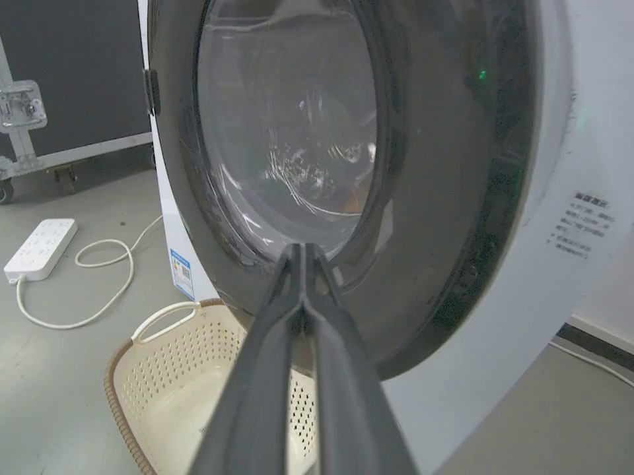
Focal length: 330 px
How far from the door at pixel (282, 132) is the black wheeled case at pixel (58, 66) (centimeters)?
Approx. 90.1 centimeters.
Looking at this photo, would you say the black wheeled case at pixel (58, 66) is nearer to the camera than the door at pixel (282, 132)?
No.
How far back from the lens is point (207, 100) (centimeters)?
Approx. 42.9 centimeters.
